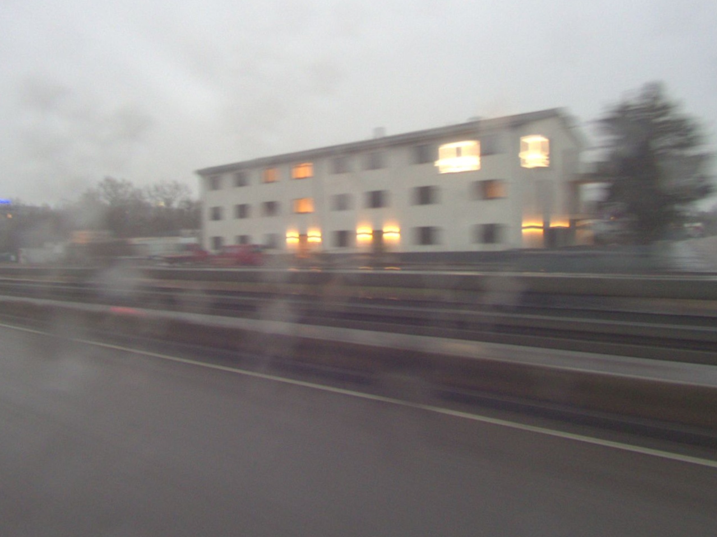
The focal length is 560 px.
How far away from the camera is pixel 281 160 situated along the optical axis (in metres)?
47.9

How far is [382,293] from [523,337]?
6.53 feet

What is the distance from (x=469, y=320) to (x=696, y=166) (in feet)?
141

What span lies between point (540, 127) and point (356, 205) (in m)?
14.3

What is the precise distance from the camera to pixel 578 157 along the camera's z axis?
47815 millimetres

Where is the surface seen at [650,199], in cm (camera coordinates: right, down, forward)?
(1607, -377, 3240)

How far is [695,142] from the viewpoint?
41.5m

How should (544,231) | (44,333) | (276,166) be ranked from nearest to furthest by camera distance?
1. (44,333)
2. (544,231)
3. (276,166)

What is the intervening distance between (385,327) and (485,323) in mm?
1248

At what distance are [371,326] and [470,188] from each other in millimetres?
33289

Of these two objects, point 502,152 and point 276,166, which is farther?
point 276,166

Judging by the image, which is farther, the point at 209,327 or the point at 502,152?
the point at 502,152

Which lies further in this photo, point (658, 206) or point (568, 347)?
point (658, 206)

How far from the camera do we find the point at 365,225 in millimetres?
43927

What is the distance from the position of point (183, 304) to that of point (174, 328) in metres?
1.39

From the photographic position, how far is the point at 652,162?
108ft

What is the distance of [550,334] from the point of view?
5908 mm

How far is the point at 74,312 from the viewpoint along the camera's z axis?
13580mm

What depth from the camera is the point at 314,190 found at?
4679 centimetres

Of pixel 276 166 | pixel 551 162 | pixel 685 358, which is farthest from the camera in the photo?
pixel 276 166

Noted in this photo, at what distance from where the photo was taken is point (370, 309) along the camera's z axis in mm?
7145

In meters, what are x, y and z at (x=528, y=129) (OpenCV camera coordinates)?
(11.06, -8.89, 37.36)

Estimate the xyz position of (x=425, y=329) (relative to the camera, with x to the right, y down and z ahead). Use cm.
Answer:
(77, 69, 670)
